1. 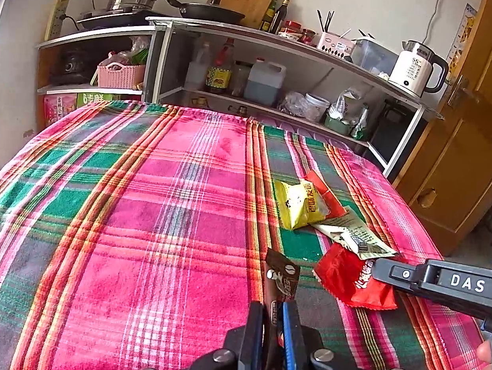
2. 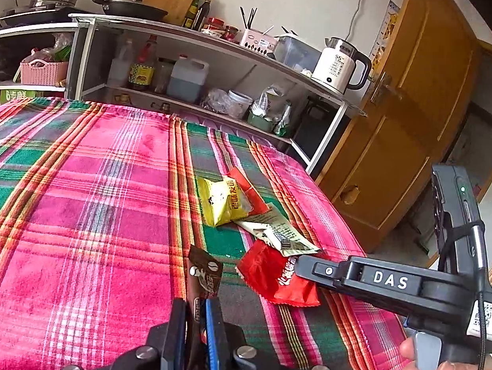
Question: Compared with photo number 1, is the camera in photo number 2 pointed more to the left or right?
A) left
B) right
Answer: B) right

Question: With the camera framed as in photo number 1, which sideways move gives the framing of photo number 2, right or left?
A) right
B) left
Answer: A) right

